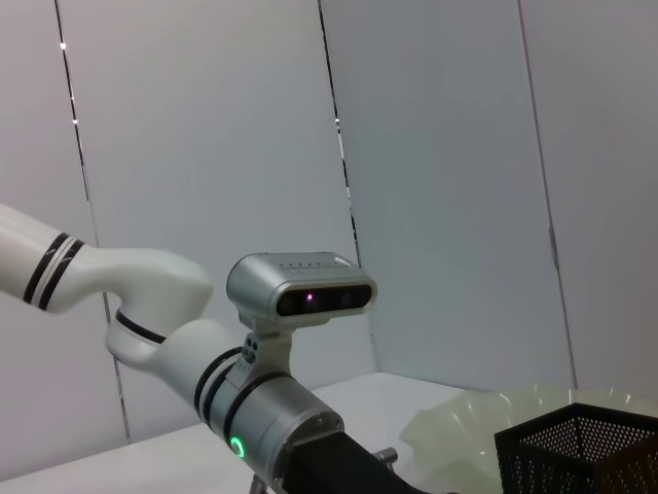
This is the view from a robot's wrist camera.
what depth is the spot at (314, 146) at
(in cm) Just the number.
103.3
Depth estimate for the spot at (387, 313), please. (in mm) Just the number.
1011
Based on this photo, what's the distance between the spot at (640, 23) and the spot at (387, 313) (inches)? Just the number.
22.3
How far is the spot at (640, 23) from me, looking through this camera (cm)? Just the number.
58.6
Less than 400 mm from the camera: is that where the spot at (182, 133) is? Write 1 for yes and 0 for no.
0
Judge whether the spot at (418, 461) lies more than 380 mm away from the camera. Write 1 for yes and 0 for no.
1
